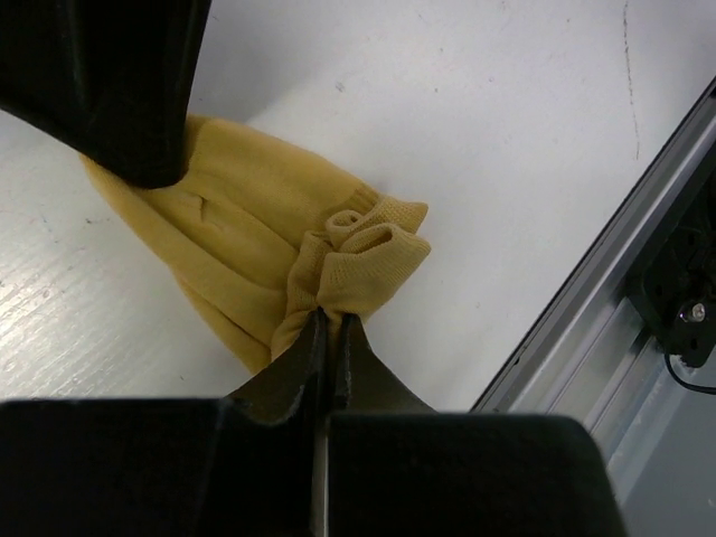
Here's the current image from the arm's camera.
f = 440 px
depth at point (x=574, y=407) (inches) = 8
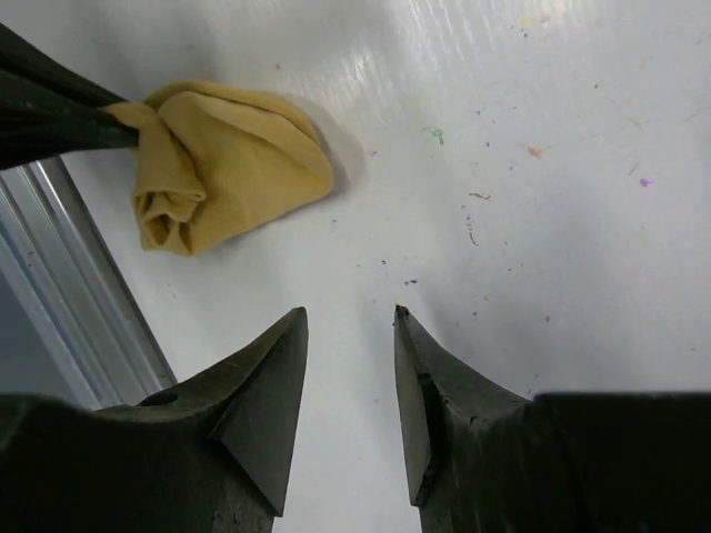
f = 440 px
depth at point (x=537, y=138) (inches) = 7
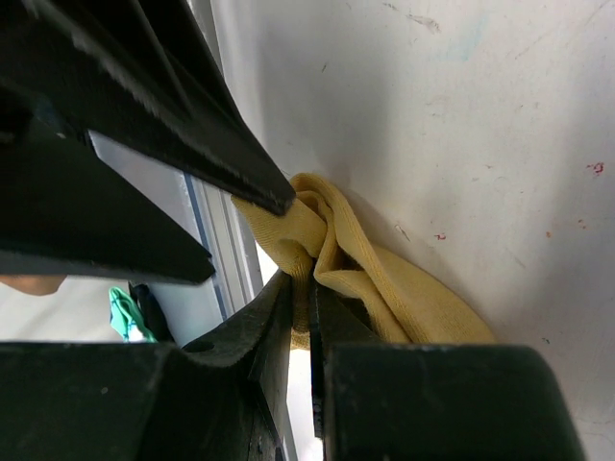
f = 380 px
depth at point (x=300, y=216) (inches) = 5
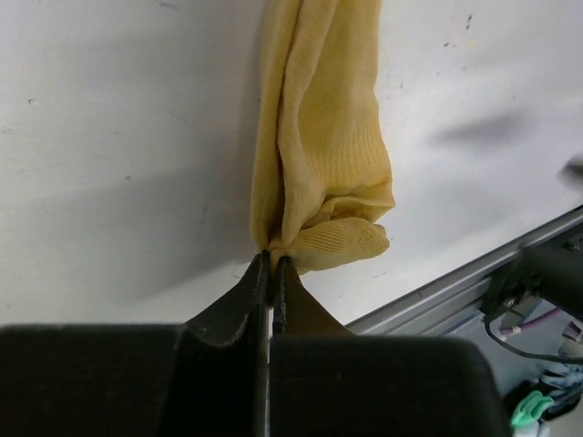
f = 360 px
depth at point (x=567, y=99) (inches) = 10
